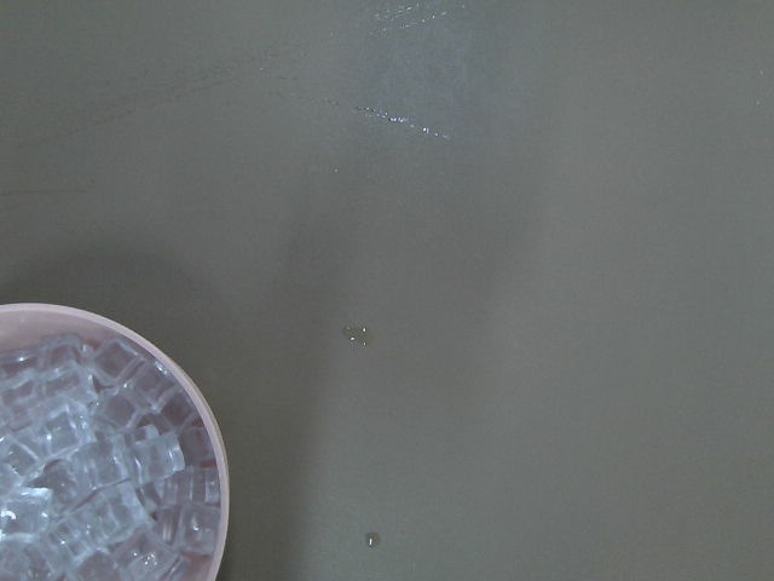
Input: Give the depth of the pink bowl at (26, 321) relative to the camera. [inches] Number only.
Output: 11.7
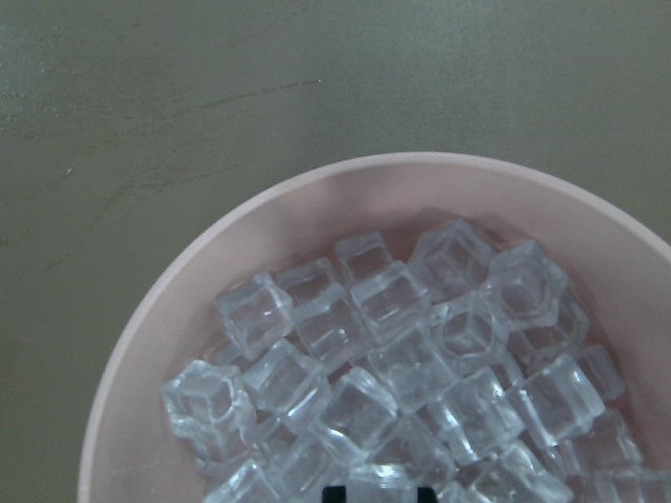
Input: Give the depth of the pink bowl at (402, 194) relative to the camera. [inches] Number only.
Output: 6.6
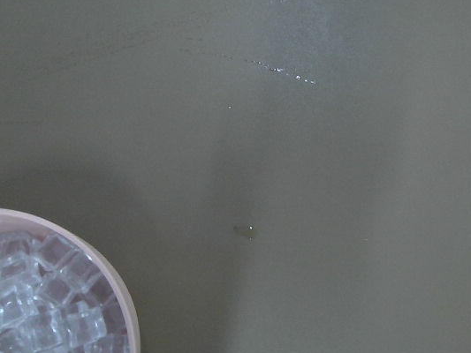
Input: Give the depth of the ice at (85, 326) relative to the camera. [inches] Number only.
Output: 11.6
